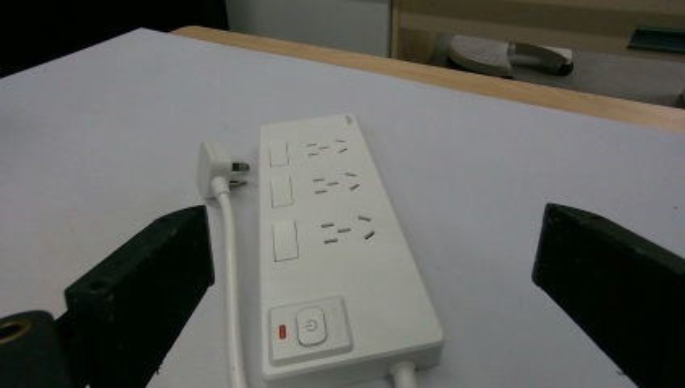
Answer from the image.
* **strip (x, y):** (340, 243)
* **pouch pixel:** not in this picture
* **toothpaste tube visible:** no
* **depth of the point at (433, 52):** 182.3 centimetres
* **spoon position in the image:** not visible
